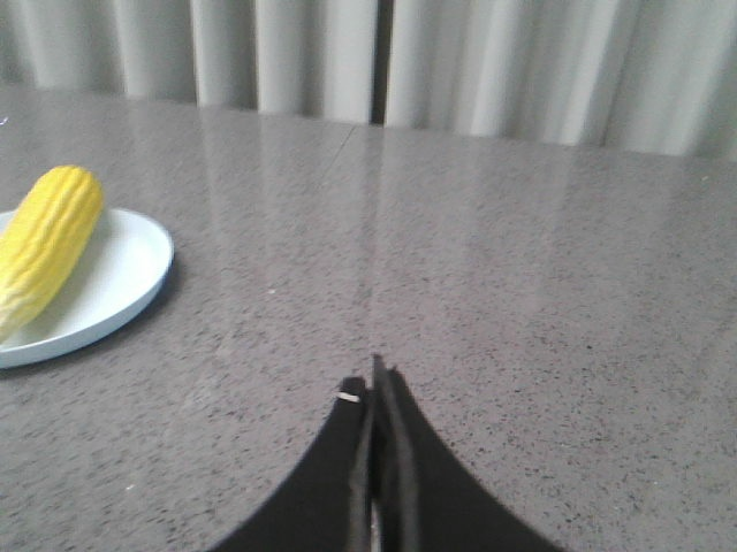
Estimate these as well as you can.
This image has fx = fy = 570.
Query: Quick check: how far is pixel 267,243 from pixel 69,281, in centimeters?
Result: 14.8 cm
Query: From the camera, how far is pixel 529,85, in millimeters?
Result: 711 mm
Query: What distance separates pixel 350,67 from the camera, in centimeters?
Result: 73.1 cm
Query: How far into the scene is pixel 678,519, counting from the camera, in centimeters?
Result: 26.9 cm
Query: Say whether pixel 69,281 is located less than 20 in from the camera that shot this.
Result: yes
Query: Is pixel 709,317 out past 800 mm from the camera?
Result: no
